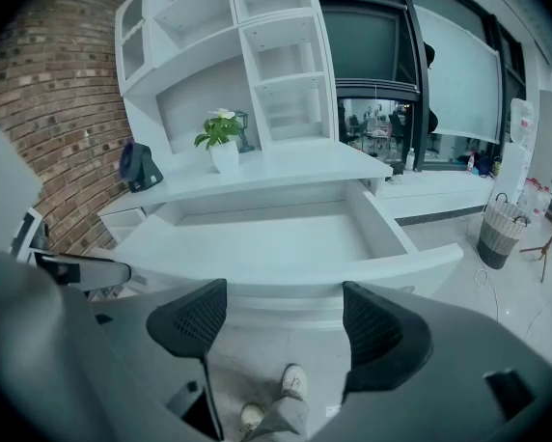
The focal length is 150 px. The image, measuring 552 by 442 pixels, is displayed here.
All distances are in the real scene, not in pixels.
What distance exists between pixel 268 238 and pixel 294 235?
55mm

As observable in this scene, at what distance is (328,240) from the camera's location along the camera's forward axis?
272 millimetres

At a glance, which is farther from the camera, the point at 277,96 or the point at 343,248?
the point at 277,96

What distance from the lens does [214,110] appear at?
27.24 inches

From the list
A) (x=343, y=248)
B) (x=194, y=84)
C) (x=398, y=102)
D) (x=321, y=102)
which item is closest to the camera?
(x=343, y=248)

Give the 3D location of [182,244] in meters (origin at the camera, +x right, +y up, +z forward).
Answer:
(-0.237, -0.063, 0.339)

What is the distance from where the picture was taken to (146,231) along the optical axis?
1.078 feet

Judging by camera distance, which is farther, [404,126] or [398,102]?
[404,126]

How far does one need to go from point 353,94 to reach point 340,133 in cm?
33.9

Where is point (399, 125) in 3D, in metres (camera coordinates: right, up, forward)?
(1.070, 0.811, 0.878)

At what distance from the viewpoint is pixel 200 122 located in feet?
2.414

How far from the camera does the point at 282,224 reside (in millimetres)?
340

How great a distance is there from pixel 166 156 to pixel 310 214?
973 millimetres

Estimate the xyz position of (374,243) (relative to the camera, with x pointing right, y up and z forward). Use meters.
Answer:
(0.123, -0.030, 0.162)

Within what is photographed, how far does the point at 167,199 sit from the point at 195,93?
2.688 feet

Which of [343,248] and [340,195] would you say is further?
[340,195]

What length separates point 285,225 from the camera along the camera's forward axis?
1.106ft

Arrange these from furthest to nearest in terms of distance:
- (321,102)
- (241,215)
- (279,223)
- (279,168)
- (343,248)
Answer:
(321,102) > (241,215) > (279,223) > (279,168) > (343,248)

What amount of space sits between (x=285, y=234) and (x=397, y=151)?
4.887 feet

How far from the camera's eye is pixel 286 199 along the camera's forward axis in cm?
39.3

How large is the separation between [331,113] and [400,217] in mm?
977

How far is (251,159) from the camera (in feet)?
1.352

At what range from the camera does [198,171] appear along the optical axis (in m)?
0.440
